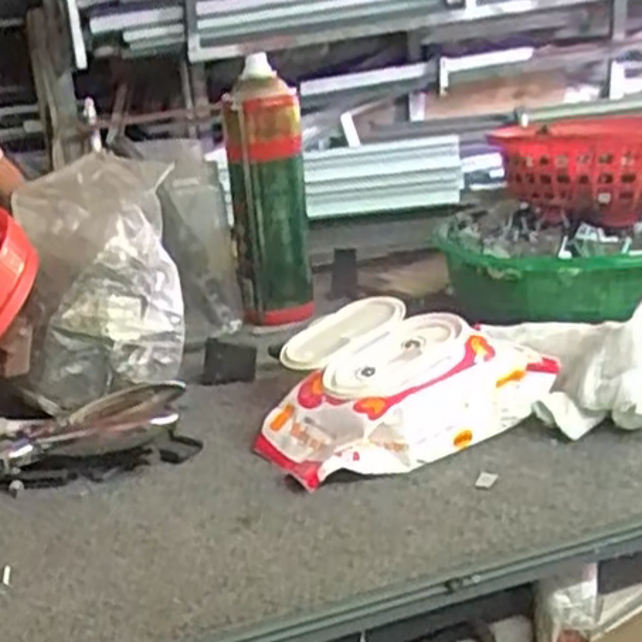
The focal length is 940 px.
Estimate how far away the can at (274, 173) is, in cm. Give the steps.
Opposite edges: (255, 53), (279, 326)
True span ≈ 23.3 cm
Span in the image = √((279 - 255)² + (326 - 53)²) = 274 px
Depth = focal length × true span / span in the image = 940 × 23.3 / 274 = 79.9 cm
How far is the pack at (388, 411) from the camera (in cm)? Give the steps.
Opposite edges: (266, 459), (525, 346)
True span ≈ 18.2 cm
Span in the image = √((525 - 266)² + (459 - 346)²) = 283 px
Depth = focal length × true span / span in the image = 940 × 18.2 / 283 = 60.5 cm
